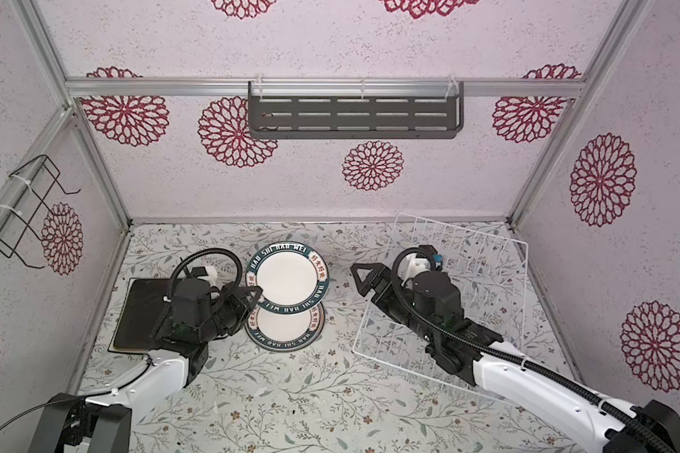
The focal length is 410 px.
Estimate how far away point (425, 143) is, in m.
1.093
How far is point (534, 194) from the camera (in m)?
1.181
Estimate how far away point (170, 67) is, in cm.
91.5
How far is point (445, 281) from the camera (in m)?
0.623
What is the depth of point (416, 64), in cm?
92.8
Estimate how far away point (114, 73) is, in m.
0.930
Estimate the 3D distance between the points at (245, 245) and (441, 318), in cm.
68.0
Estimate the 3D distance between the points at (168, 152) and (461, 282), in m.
0.843
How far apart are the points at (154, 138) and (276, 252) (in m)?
0.458
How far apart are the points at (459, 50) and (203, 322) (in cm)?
78.8
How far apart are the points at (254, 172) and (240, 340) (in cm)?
46.7
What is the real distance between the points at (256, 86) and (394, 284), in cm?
54.1
